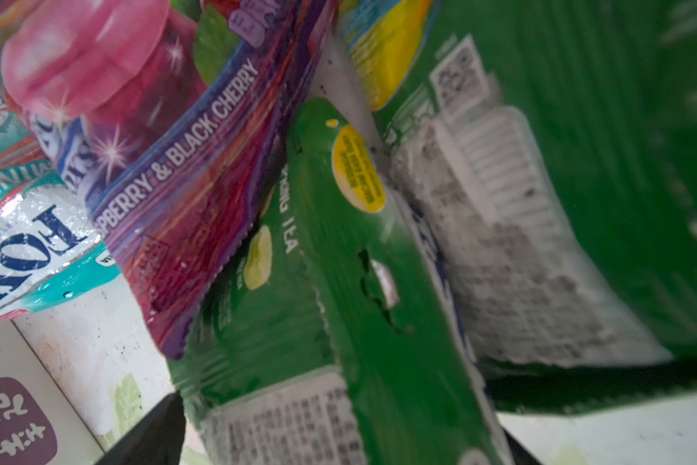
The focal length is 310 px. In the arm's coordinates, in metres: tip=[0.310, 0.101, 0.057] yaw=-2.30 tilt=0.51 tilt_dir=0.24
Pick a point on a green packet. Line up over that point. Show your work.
Green packet: pixel (329, 381)
Where the gripper would land: (312, 411)
Error right in the image ≈ 0.014 m
Error up in the image ≈ 0.026 m
Image right, in the arm's axes = (cos(yaw), sin(yaw)) = (cos(-2.30), sin(-2.30)) = (-0.666, -0.746)
Image up, in the arm's axes = (-sin(yaw), cos(yaw)) = (0.746, -0.666)
Move = error right × image right + error up × image up = 0.014 × (-0.666, -0.746) + 0.026 × (0.746, -0.666) = (0.010, -0.028) m
Target = tip + move = (0.310, 0.101) + (0.010, -0.028) = (0.320, 0.073) m
Length of the move = √(0.010² + (-0.028)²) = 0.030 m
Lined up before moving (within 0.02 m)? 0.030 ≥ 0.02, so no
